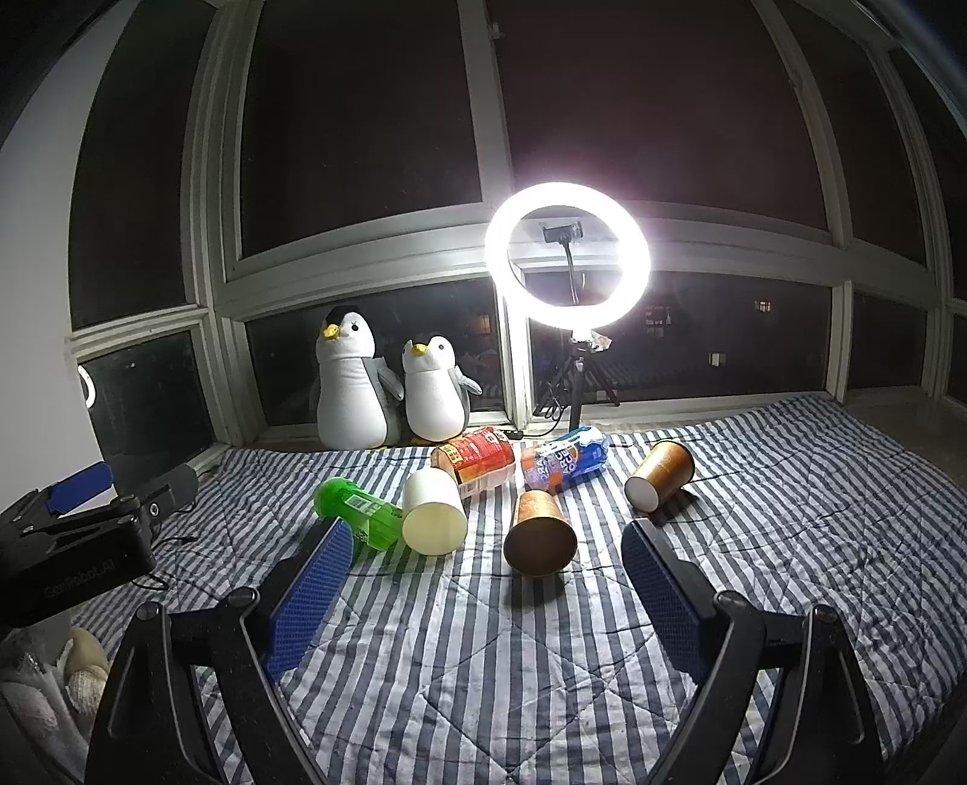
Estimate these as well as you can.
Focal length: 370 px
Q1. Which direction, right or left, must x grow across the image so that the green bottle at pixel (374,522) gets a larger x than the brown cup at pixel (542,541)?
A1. left

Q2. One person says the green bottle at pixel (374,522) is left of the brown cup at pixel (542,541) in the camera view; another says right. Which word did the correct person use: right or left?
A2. left

